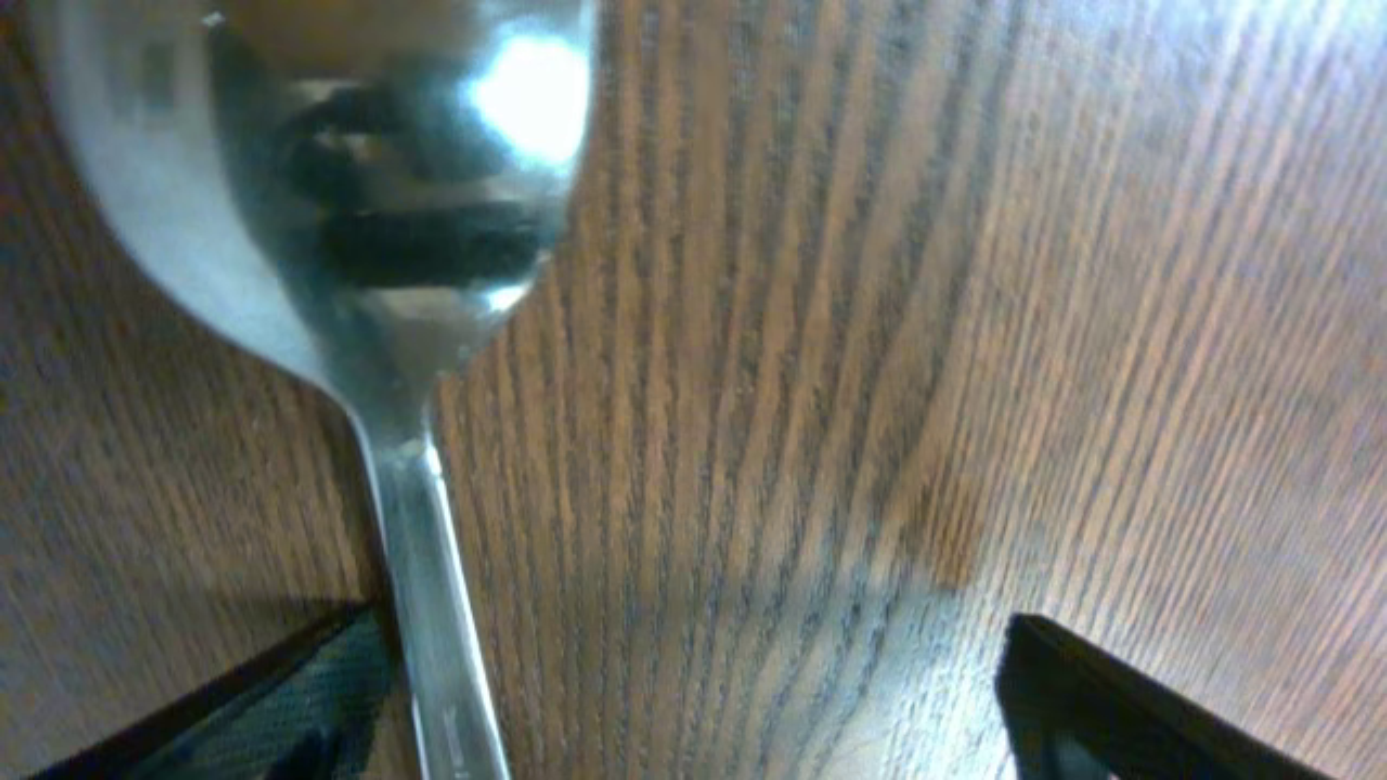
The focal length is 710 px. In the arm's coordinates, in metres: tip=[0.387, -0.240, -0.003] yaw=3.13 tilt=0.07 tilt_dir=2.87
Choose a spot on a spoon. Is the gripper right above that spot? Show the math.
Spoon: pixel (326, 144)
Spot straight below the gripper: (683, 620)
Offset right in the image ≈ -0.033 m
Offset up in the image ≈ 0.065 m
Image right, in the arm's axes = (cos(yaw), sin(yaw)) = (cos(3.13), sin(3.13)) = (-1.000, 0.012)
Image up, in the arm's axes = (-sin(yaw), cos(yaw)) = (-0.012, -1.000)
Move = offset right · image right + offset up · image up = -0.033 · (-1.000, 0.012) + 0.065 · (-0.012, -1.000) = (0.032, -0.065) m
Goal = tip + move = (0.387, -0.240) + (0.032, -0.065) = (0.419, -0.305) m
Distance to move = √(0.032² + (-0.065)²) = 0.072 m
Lined up (within 0.02 m)? 0.072 ≥ 0.02, so no
